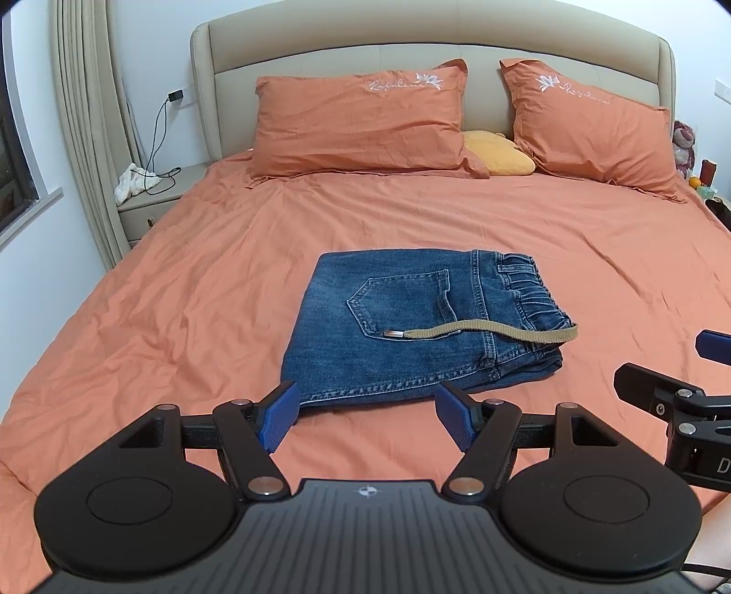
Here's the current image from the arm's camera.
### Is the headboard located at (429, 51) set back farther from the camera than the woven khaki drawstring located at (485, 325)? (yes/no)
yes

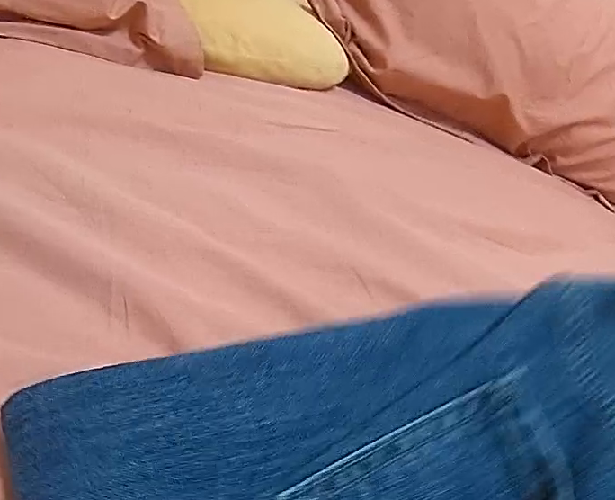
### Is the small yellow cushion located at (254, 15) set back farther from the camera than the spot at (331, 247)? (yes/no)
yes

